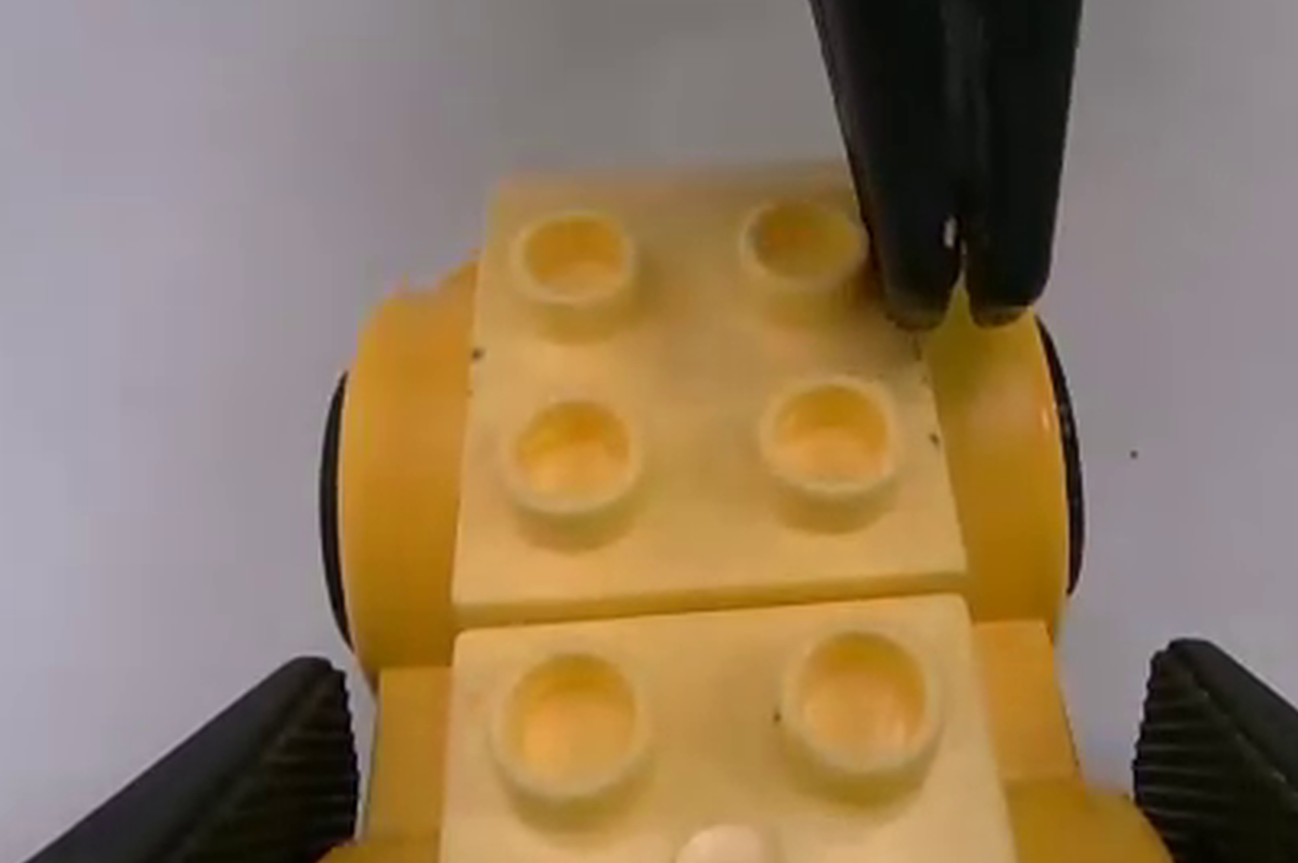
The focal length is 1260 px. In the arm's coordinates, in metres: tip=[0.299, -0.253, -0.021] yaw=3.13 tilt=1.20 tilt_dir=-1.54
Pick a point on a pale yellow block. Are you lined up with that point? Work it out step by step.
Pale yellow block: pixel (700, 803)
Spot straight below the gripper: (752, 723)
Offset right in the picture ≈ -0.001 m
Offset up in the picture ≈ -0.013 m
Picture right, in the arm's axes = (cos(yaw), sin(yaw)) = (cos(3.13), sin(3.13)) = (-1.000, 0.012)
Picture up, in the arm's axes = (-sin(yaw), cos(yaw)) = (-0.012, -1.000)
Move = offset right × picture right + offset up × picture up = -0.001 × (-1.000, 0.012) + (-0.013) × (-0.012, -1.000) = (0.001, 0.013) m
Goal = tip + move = (0.299, -0.253) + (0.001, 0.013) = (0.300, -0.240) m
Length of the move = √(0.001² + 0.013²) = 0.013 m
Lined up (within 0.02 m)? 0.013 < 0.02, so yes
